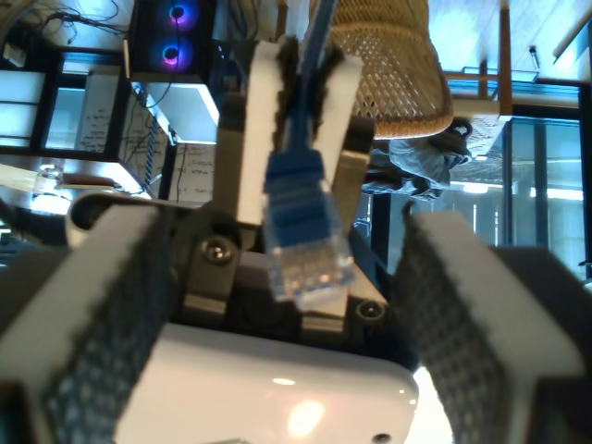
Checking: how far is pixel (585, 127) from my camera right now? about 242 centimeters
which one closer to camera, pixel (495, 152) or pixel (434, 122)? pixel (434, 122)
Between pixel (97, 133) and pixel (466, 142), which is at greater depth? pixel (97, 133)
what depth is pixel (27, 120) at about 250 centimeters
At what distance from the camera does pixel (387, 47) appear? about 150 centimeters
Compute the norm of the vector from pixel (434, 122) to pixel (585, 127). about 137 centimeters
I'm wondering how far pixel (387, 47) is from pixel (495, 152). about 155 centimeters
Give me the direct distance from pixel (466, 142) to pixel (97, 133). about 152 centimeters
